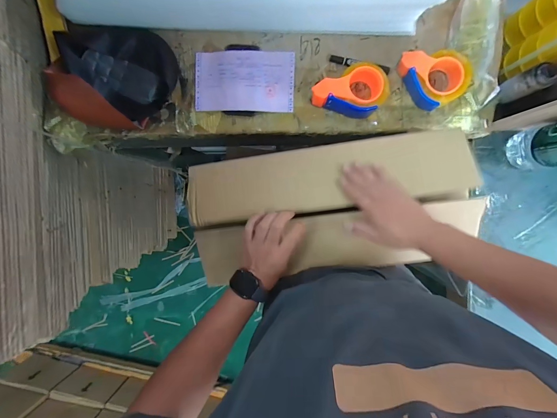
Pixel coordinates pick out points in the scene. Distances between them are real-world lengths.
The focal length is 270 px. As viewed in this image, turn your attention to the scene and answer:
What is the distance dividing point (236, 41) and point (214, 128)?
0.212 m

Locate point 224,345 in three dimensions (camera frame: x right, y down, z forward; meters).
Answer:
(-0.084, 0.210, 0.423)

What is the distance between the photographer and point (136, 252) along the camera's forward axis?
1.093 metres

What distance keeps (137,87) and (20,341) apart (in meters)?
0.612

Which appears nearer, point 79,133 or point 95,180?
point 79,133

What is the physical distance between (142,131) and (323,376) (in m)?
0.650

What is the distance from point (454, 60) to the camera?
1.911 feet

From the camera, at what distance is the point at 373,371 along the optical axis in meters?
0.222

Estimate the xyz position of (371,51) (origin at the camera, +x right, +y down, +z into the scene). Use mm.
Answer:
(222, -375, 650)

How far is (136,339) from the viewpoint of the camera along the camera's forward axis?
1.480m

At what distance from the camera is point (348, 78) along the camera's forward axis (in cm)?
59.7

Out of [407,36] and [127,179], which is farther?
[127,179]

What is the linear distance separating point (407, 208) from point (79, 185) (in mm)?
844

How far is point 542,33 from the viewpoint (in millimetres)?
571

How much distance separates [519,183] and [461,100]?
304 millimetres

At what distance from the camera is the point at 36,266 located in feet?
2.064

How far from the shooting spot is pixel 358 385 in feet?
0.689

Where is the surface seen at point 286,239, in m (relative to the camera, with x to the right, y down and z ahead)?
(0.014, 0.051, 0.459)

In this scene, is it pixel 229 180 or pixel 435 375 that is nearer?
pixel 435 375

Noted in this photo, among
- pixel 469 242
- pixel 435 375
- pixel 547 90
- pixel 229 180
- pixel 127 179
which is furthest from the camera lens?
pixel 127 179

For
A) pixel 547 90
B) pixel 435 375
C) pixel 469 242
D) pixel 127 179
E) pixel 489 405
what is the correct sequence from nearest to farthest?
pixel 489 405, pixel 435 375, pixel 469 242, pixel 547 90, pixel 127 179

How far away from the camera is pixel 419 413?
0.581 ft

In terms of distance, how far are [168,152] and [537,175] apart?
4.137 ft
